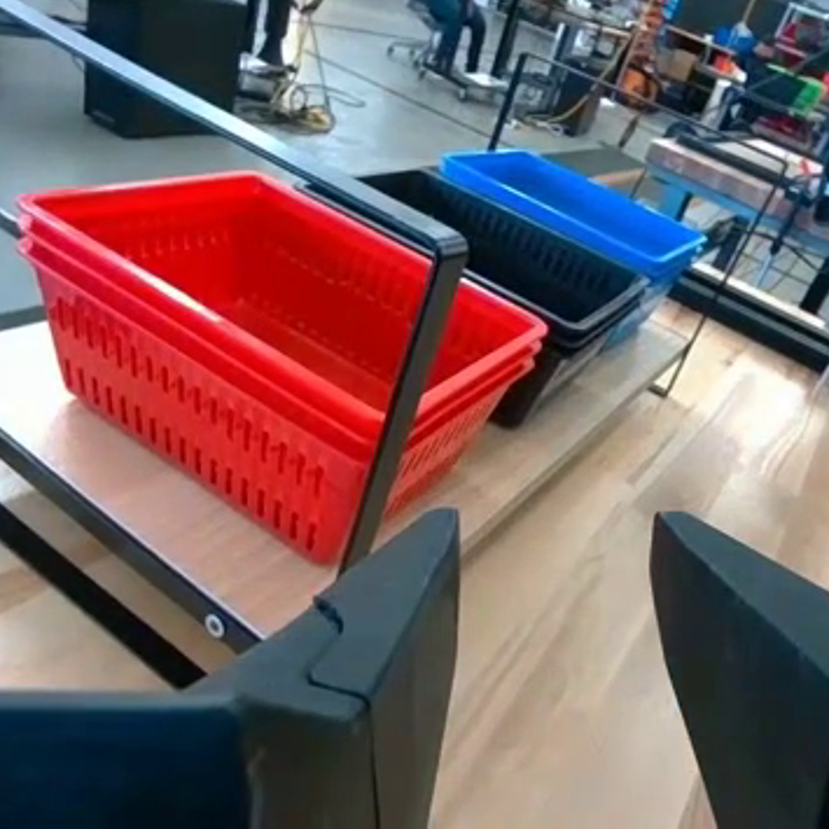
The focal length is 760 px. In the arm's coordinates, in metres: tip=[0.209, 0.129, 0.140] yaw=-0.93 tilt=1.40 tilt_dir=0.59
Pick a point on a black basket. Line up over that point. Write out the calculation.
Black basket: pixel (533, 267)
Where the gripper would land: below the image
Gap right in the image ≈ 0.029 m
Gap up in the image ≈ 0.329 m
Image right, in the arm's axes = (cos(yaw), sin(yaw)) = (cos(-0.93), sin(-0.93)) = (0.598, -0.802)
Image up, in the arm's axes = (-sin(yaw), cos(yaw)) = (0.802, 0.598)
Move = gap right · image right + gap up · image up = 0.029 · (0.598, -0.802) + 0.329 · (0.802, 0.598) = (0.281, 0.173) m
New position = tip + move = (0.209, 0.129) + (0.281, 0.173) = (0.490, 0.302) m
Distance to move = √(0.281² + 0.173²) = 0.330 m
Already lined up (within 0.02 m)? 0.330 ≥ 0.02, so no
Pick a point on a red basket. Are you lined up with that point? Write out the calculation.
Red basket: pixel (180, 360)
Where the gripper would land: below the image
Gap right in the image ≈ -0.094 m
Gap up in the image ≈ 0.120 m
Image right, in the arm's axes = (cos(yaw), sin(yaw)) = (cos(-0.93), sin(-0.93)) = (0.598, -0.802)
Image up, in the arm's axes = (-sin(yaw), cos(yaw)) = (0.802, 0.598)
Move = gap right · image right + gap up · image up = -0.094 · (0.598, -0.802) + 0.120 · (0.802, 0.598) = (0.040, 0.147) m
New position = tip + move = (0.209, 0.129) + (0.040, 0.147) = (0.249, 0.276) m
Distance to move = √(0.040² + 0.147²) = 0.152 m
Lined up (within 0.02 m)? 0.152 ≥ 0.02, so no
